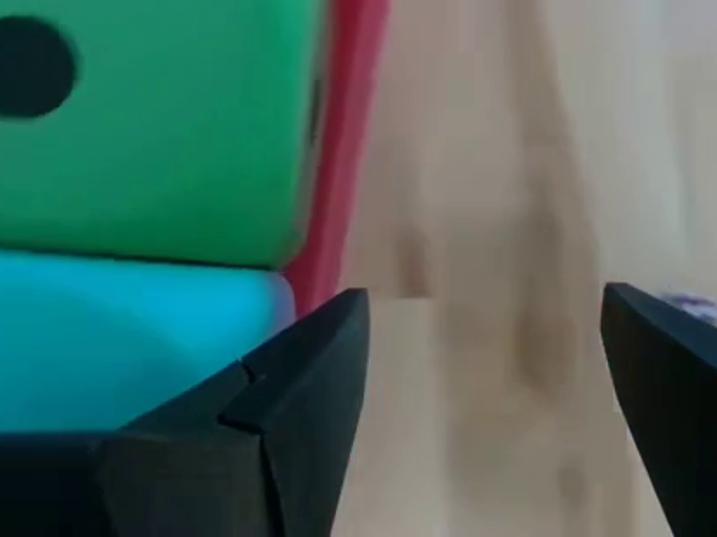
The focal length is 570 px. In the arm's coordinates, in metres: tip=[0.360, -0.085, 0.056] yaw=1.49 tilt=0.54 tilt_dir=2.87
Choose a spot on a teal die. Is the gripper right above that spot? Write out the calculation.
Teal die: pixel (66, 338)
Where the gripper would land: (454, 319)
Gap right in the image: about -0.069 m
Gap up in the image: about -0.004 m
Image right, in the arm's axes = (cos(yaw), sin(yaw)) = (cos(1.49), sin(1.49)) = (0.081, 0.997)
Image up, in the arm's axes = (-sin(yaw), cos(yaw)) = (-0.997, 0.081)
Move = gap right * image right + gap up * image up = -0.069 * (0.081, 0.997) + (-0.004) * (-0.997, 0.081) = (-0.002, -0.069) m
Goal = tip + move = (0.360, -0.085) + (-0.002, -0.069) = (0.358, -0.154) m
Length of the move = sqrt((-0.002)^2 + (-0.069)^2) = 0.069 m
Lined up (within 0.02 m)? 0.069 >= 0.02, so no
